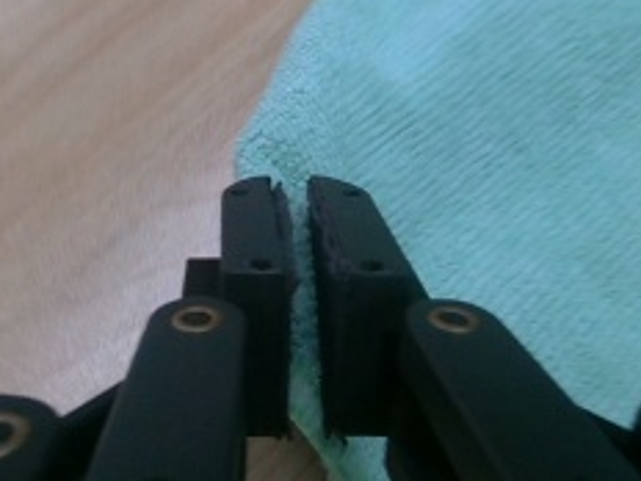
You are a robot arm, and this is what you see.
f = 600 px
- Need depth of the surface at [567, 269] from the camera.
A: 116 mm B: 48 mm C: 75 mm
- A
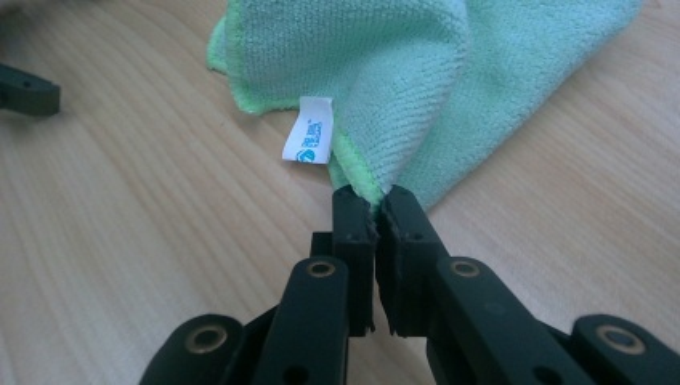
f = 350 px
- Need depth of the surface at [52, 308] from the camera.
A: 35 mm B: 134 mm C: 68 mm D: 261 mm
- B
